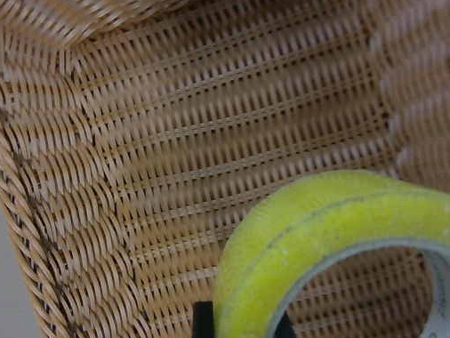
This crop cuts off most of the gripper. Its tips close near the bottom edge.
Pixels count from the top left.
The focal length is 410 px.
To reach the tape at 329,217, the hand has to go right.
